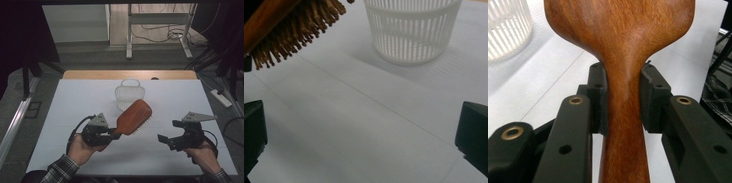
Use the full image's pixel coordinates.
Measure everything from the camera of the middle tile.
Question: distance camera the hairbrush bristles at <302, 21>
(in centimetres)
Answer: 12.3 cm

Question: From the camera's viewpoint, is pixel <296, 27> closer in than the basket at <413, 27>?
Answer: yep

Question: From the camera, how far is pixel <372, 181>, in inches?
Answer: 8.6 in

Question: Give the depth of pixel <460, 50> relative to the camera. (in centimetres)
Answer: 33.1 cm

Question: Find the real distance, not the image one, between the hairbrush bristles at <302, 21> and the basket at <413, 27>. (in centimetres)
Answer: 17.9 cm

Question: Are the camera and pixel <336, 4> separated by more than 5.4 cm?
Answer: yep

